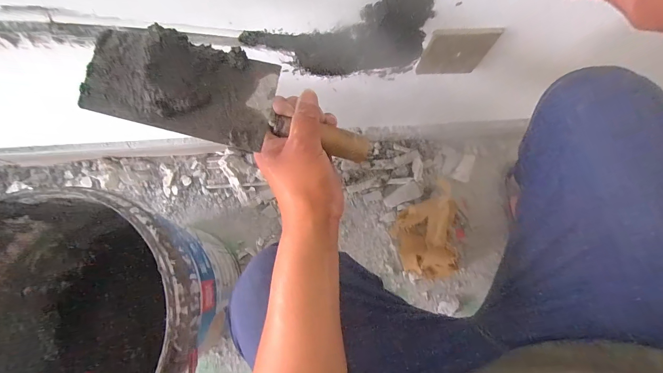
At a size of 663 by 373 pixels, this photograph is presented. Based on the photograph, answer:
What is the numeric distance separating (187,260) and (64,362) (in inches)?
11.99

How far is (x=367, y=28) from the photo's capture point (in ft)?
1.244

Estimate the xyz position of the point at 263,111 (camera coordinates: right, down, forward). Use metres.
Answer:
(-0.057, -0.063, 0.260)

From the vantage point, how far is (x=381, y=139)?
703 millimetres

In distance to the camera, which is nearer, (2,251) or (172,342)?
(172,342)

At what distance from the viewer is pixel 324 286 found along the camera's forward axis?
0.920 ft

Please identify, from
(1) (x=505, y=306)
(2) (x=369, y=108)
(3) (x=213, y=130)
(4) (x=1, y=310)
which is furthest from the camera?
(2) (x=369, y=108)

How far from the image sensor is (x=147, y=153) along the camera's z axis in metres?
0.714

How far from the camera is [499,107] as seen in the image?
616 mm

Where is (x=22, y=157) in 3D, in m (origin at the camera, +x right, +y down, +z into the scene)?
(-0.660, -0.063, 0.666)

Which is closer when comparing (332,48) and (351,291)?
(351,291)

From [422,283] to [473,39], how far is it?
50.3 centimetres

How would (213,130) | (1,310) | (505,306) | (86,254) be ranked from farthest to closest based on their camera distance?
(86,254), (1,310), (505,306), (213,130)

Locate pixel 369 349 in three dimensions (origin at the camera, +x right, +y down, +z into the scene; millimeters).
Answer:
(42, 178, 342)

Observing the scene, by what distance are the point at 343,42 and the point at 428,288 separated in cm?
54.5

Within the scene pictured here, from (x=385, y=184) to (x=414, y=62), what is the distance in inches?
12.32

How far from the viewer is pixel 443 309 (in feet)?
2.214

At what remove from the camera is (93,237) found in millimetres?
535

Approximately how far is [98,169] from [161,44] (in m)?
0.622

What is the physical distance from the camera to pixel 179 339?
1.160ft

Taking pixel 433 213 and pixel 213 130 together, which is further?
pixel 433 213

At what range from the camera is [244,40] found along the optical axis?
39.4 centimetres

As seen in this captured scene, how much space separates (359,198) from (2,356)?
631mm
